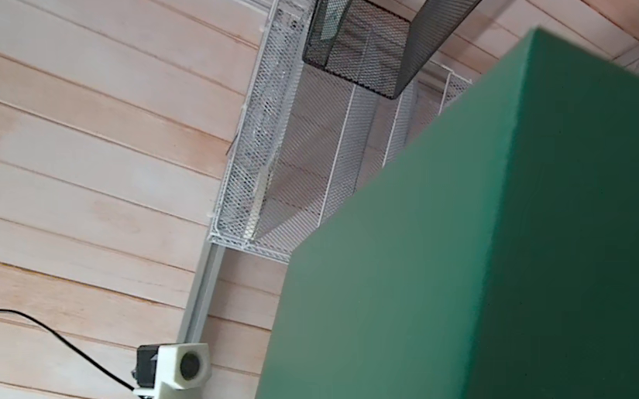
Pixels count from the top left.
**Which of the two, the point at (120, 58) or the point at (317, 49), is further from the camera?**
The point at (120, 58).

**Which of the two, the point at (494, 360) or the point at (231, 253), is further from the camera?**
The point at (231, 253).

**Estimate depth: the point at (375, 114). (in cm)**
79.3 cm.

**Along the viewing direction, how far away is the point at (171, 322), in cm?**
78.9 cm.

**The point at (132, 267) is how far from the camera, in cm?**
79.7 cm.

